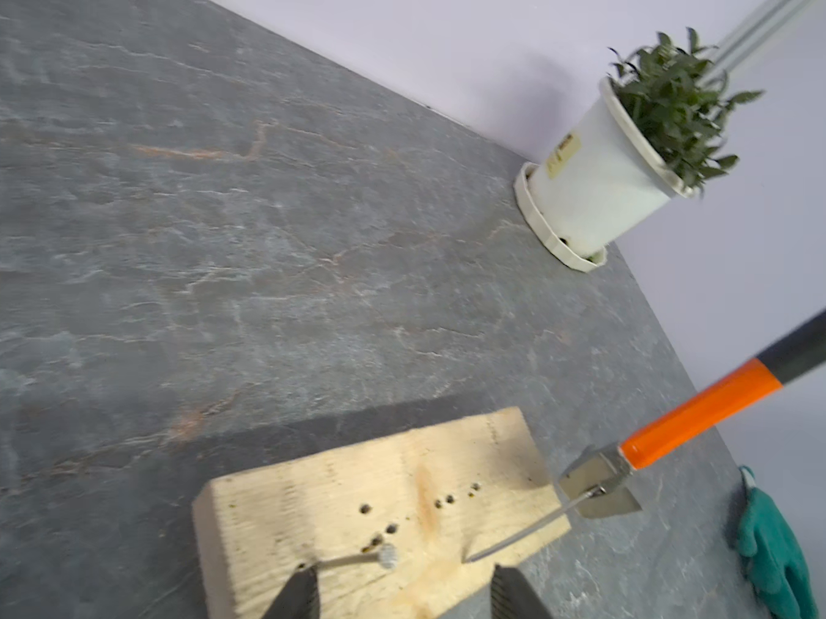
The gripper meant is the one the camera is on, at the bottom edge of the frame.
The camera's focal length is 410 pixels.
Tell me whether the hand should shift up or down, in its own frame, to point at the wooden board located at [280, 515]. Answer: Down.
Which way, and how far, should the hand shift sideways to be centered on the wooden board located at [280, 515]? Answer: Left 47 millimeters.
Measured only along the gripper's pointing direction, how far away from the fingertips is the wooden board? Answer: 59 millimeters.
